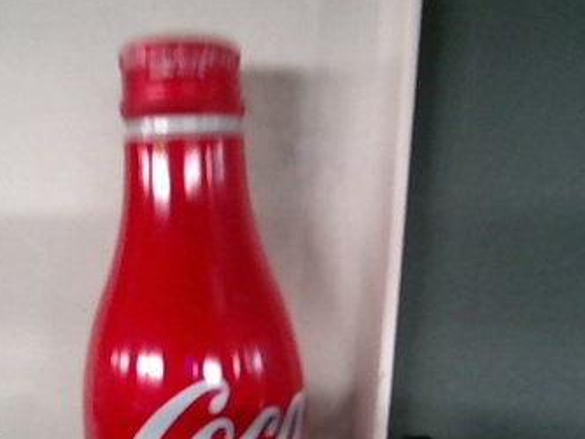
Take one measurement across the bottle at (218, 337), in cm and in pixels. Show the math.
Actual size ~ 4.5 cm
Edge pixels: (92, 341), (293, 335)
Apparent size = sqrt((293 - 92)**2 + (341 - 335)**2) = 201 px
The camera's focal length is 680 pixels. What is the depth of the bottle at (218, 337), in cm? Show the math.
Distance = focal length * actual size / apparent size = 680 * 4.5 / 201 = 15.2 cm
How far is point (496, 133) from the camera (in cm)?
18.3
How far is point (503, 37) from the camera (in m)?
0.181
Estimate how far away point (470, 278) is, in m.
0.186
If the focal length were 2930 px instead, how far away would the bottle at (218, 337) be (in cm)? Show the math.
Distance = focal length * actual size / apparent size = 2930 * 4.5 / 201 = 65.6 cm
